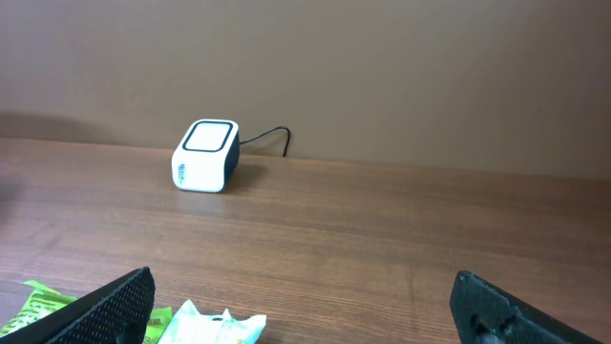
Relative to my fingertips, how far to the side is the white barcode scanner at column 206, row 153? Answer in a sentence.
Relative to the jaws, the side-to-side position of the white barcode scanner at column 206, row 153 is 15.5 cm to the left.
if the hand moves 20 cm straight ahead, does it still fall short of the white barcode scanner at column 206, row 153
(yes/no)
yes
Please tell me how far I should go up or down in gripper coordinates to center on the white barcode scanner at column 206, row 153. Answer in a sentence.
For the arm to point straight at the white barcode scanner at column 206, row 153, its up/down shift in the end effector's frame is 10.7 cm down.
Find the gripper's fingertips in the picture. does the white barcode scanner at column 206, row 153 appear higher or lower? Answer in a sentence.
In the picture, the white barcode scanner at column 206, row 153 appears higher than the gripper's fingertips.
